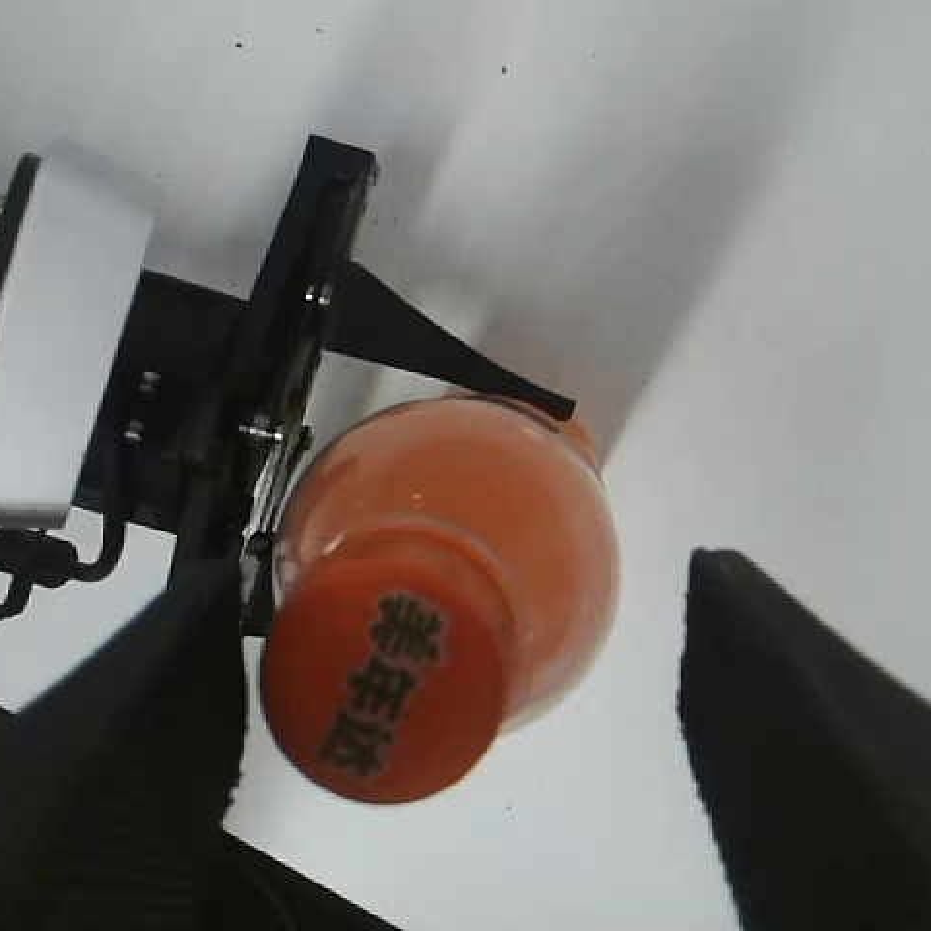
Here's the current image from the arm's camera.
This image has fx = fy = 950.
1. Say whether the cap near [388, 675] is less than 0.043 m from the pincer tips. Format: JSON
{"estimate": true}
